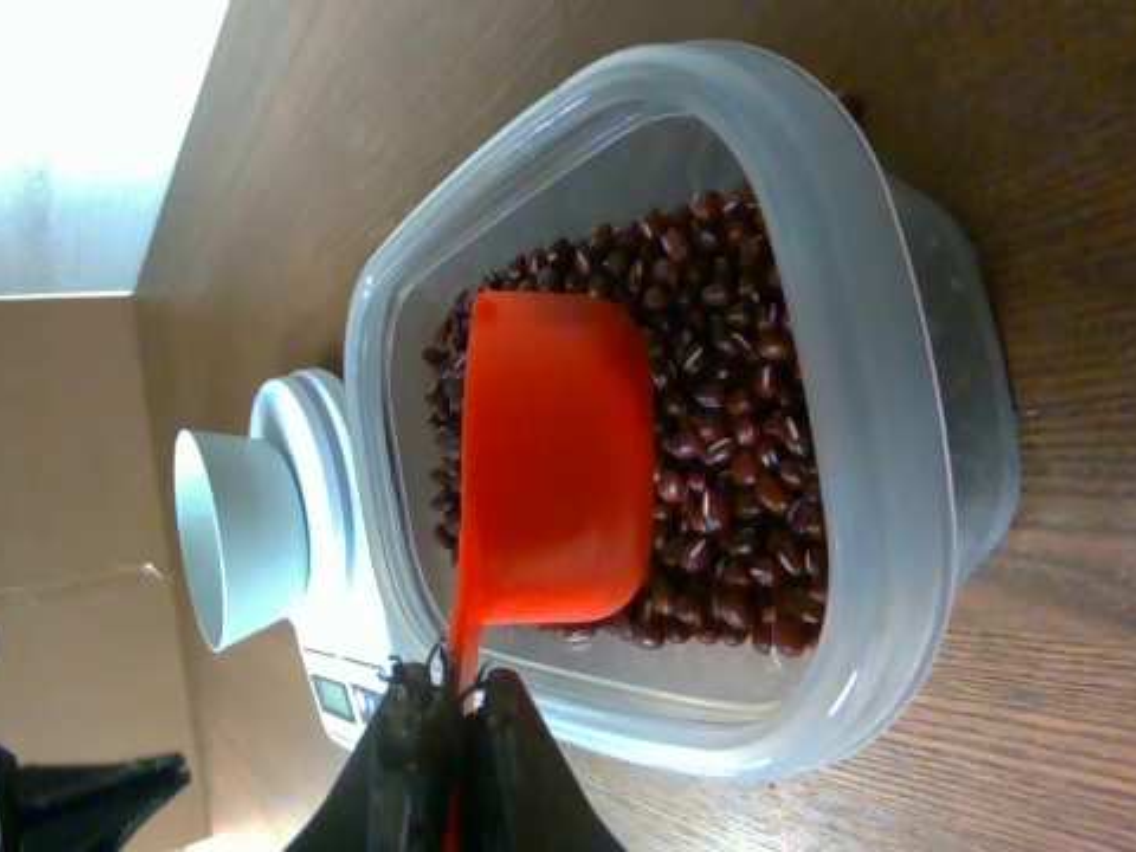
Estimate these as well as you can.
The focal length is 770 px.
Q1. Estimate depth: the scoop. I need it in centimeters.
A1. 11.8 centimeters

Q2. What is the maximum extent of the scoop? I need it in centimeters.
A2. 5.6 centimeters

